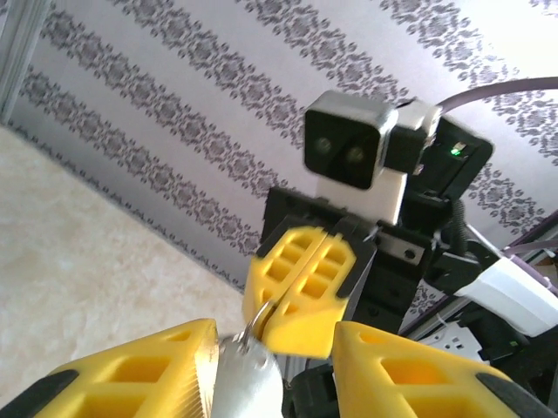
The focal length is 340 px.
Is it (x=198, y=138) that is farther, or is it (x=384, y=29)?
(x=198, y=138)

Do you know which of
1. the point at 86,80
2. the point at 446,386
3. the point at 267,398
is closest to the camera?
the point at 446,386

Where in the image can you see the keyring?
(248, 382)

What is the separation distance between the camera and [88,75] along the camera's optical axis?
0.670 meters

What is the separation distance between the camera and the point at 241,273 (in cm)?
80.5

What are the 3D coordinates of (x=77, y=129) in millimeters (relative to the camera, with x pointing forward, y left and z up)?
(718, 414, 175)

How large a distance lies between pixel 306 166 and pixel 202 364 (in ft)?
0.446

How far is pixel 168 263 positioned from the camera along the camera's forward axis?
667 mm

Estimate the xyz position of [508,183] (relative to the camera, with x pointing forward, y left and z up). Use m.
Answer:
(0.642, -0.445, 0.054)

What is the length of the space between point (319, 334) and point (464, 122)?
60.1 cm

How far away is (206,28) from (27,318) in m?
0.532

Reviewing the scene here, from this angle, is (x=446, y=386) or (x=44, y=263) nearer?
(x=446, y=386)

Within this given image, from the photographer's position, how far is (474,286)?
12.91 inches

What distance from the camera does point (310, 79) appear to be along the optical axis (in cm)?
61.6

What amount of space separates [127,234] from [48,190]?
0.516 feet

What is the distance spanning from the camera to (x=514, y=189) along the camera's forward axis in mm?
645

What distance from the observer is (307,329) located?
14.7cm

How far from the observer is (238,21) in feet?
1.952
